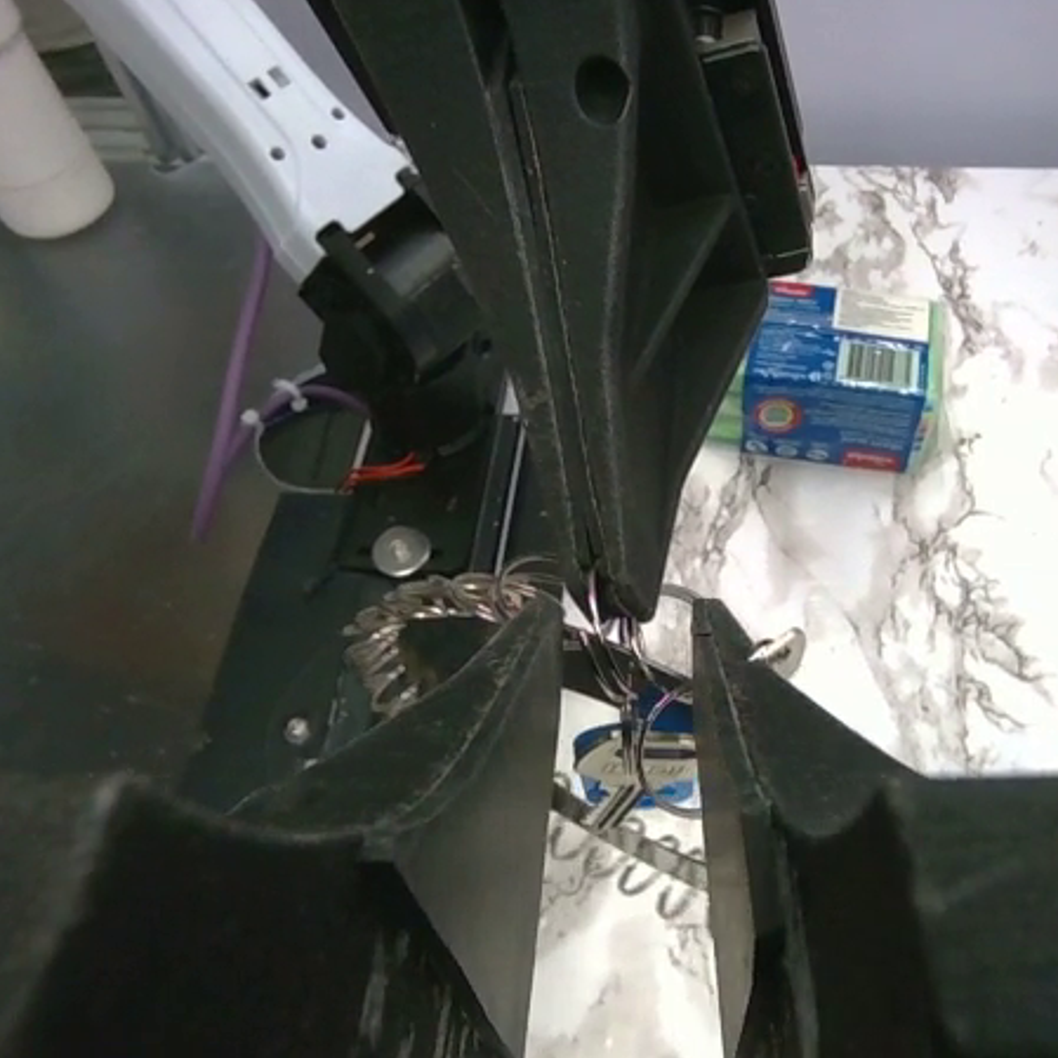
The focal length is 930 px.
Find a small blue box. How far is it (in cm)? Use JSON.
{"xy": [840, 371], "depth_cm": 46.0}
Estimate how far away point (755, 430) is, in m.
0.491
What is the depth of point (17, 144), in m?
0.586
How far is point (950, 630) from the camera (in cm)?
44.8
